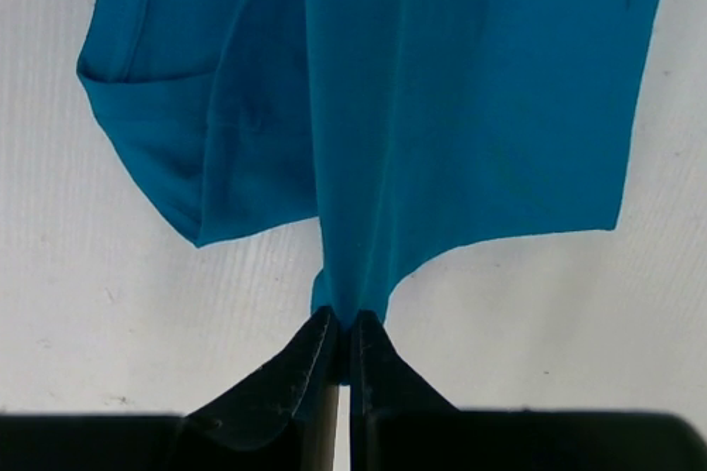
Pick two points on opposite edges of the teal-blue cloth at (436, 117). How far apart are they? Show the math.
Real size ≈ 24.1 cm
Edges: (96, 117), (632, 117)
Apparent size = 632 - 96 = 536 px
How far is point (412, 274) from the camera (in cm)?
27.7
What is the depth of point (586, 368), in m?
0.304
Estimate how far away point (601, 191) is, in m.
0.267
